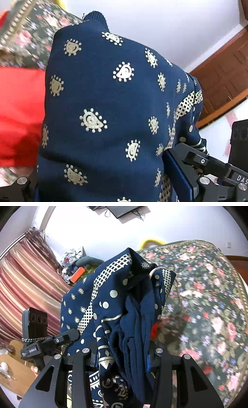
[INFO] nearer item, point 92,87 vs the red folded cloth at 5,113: point 92,87
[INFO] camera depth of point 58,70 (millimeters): 72
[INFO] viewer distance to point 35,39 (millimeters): 345
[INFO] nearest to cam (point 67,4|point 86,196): point 86,196
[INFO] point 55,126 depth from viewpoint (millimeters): 71
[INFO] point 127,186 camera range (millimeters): 72
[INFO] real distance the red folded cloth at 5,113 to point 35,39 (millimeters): 247
